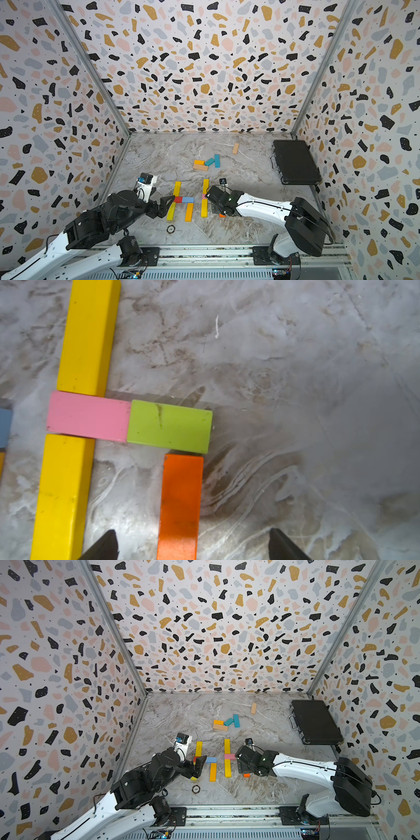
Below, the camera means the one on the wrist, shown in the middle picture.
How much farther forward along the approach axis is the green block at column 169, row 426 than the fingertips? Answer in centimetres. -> 5.6 centimetres
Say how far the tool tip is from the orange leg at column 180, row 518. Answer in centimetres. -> 3.6 centimetres
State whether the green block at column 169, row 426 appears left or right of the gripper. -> left
